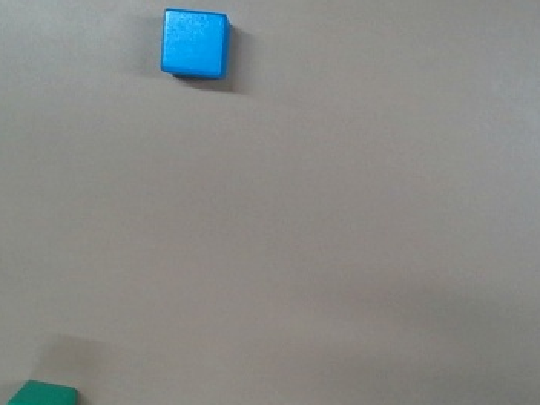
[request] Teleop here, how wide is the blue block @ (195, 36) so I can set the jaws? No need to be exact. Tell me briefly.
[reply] The breadth of the blue block @ (195, 36) is about 5 centimetres.
